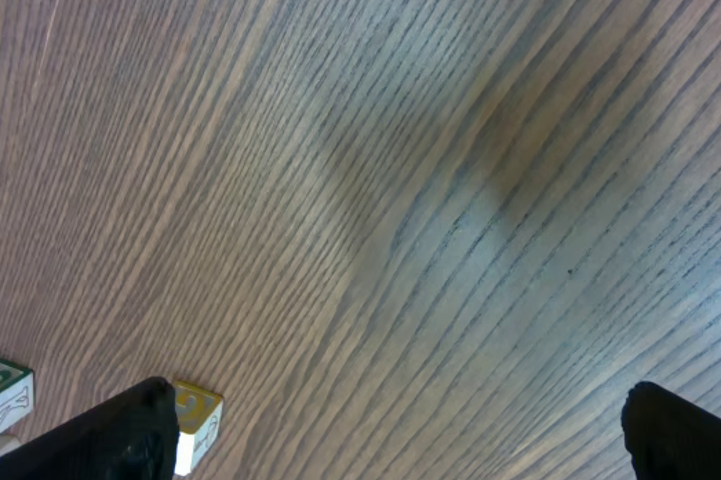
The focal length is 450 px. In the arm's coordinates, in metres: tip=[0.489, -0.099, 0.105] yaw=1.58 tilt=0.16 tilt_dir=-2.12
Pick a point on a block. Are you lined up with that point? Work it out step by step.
Block: at (3, 378)
Going straight down, the gripper lands at: (445, 235)
Gap right in the picture ≈ -0.253 m
Gap up in the picture ≈ -0.100 m
Picture right, in the arm's axes = (cos(yaw), sin(yaw)) = (cos(1.58), sin(1.58)) = (-0.009, 1.000)
Picture up, in the arm's axes = (-sin(yaw), cos(yaw)) = (-1.000, -0.009)
Move = gap right * picture right + gap up * picture up = -0.253 * (-0.009, 1.000) + (-0.100) * (-1.000, -0.009) = (0.102, -0.252) m
Goal = tip + move = (0.489, -0.099) + (0.102, -0.252) = (0.591, -0.351) m
Distance to move = sqrt(0.102^2 + (-0.252)^2) = 0.272 m
Lined up (within 0.02 m)? 0.272 >= 0.02, so no
